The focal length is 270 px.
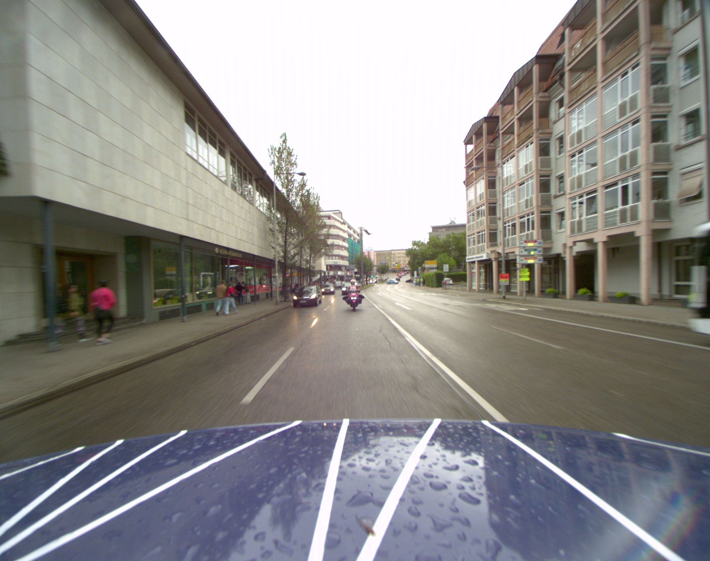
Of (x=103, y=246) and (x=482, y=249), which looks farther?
(x=482, y=249)

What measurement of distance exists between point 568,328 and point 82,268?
1875 cm

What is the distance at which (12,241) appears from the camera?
710cm

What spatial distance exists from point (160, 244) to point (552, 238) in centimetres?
2568

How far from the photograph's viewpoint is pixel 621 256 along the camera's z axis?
60.4 feet

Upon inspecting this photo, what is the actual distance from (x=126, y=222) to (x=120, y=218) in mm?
243

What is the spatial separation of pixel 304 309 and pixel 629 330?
1515 centimetres

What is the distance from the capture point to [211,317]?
13276 millimetres

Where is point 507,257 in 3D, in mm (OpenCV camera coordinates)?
(13883, -2071, 25391)

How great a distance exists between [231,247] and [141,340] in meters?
8.26

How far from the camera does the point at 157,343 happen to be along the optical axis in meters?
7.61

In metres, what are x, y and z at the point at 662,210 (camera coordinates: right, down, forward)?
(14.89, -3.39, 13.71)

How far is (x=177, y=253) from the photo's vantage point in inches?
523

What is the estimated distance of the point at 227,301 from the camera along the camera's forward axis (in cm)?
1340

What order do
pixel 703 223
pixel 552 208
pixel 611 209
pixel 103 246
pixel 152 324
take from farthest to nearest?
pixel 552 208
pixel 611 209
pixel 703 223
pixel 152 324
pixel 103 246

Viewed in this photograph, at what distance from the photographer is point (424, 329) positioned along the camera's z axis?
942 centimetres

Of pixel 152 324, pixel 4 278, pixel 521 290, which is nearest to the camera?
pixel 4 278

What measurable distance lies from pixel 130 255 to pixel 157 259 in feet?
15.5

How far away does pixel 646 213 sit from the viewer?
44.9 feet

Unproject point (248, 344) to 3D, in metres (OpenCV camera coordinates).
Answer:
(-3.09, 1.83, 7.63)

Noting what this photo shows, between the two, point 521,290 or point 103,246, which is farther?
point 521,290

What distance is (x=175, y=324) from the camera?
440 inches

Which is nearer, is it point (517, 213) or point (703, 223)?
point (703, 223)
